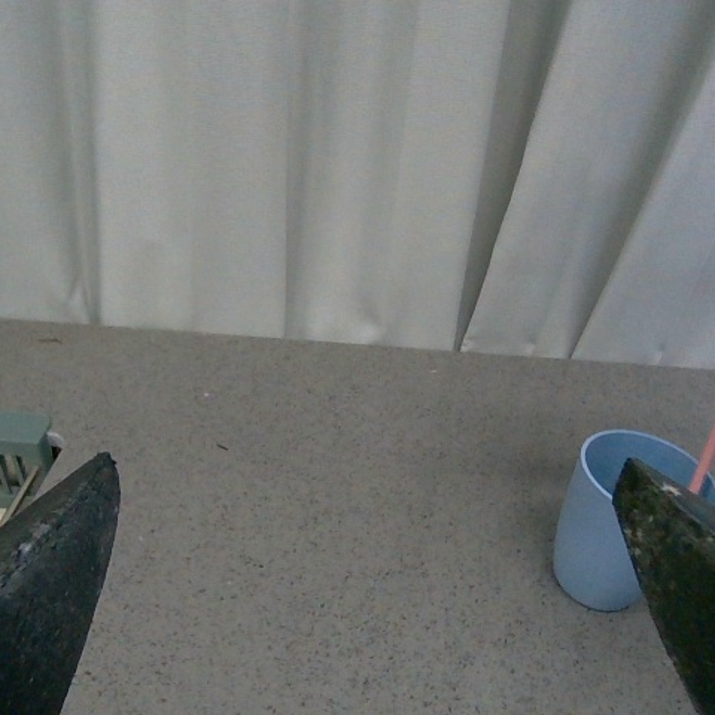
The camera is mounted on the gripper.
[request] What's the range from the camera to the blue cup? Roughly is fine.
[reply] 0.38 m
[request] Is the blue cup right of the gripper or left of it?
[reply] right
